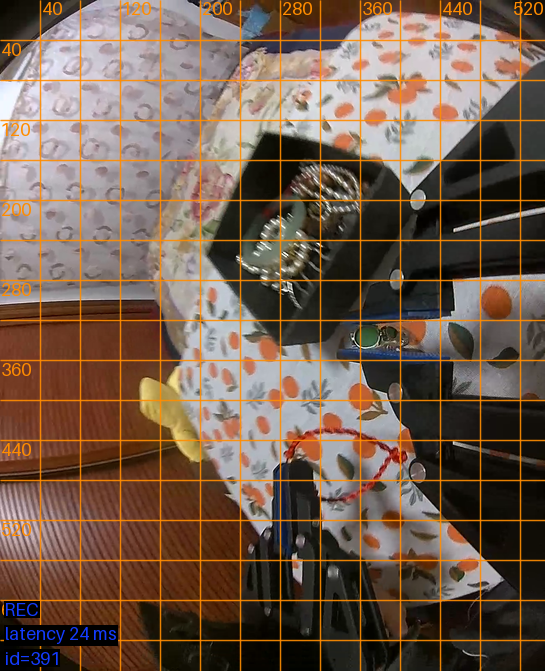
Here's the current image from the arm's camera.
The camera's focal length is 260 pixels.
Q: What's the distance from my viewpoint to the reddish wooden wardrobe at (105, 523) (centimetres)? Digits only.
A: 46.2
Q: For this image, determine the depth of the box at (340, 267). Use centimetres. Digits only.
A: 14.4
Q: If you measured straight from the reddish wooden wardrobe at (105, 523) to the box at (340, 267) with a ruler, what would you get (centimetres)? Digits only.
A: 86.1
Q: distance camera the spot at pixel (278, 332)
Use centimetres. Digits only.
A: 17.6
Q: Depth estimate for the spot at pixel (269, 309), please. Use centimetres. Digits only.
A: 19.6
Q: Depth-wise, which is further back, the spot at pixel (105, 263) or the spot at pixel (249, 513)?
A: spot at pixel (105, 263)
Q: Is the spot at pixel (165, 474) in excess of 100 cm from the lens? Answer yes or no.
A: no
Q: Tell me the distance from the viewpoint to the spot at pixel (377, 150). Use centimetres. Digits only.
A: 15.9
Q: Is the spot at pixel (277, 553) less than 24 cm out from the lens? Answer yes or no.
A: yes
